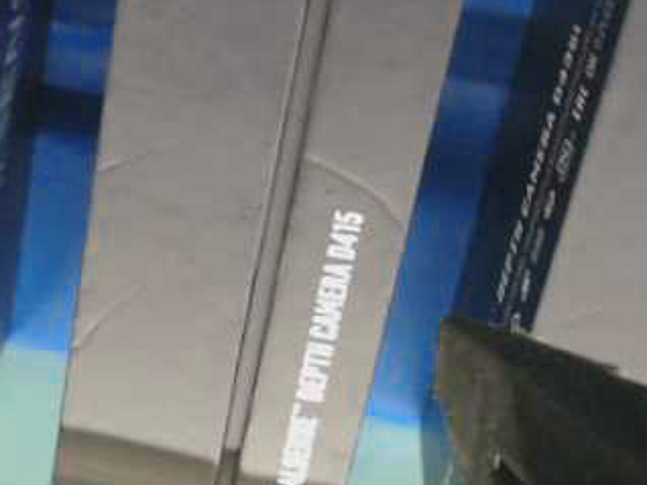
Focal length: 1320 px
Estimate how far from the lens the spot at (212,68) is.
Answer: 0.216 meters
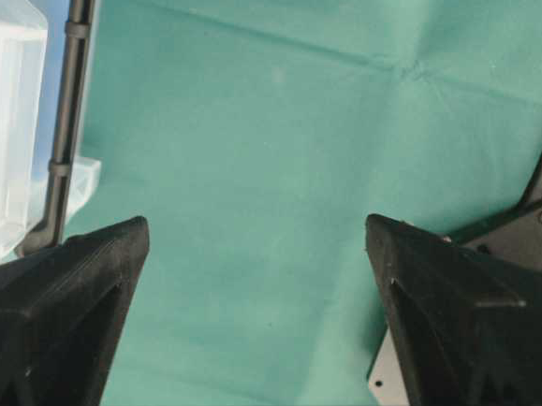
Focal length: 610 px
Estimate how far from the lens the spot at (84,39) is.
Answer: 0.246 meters
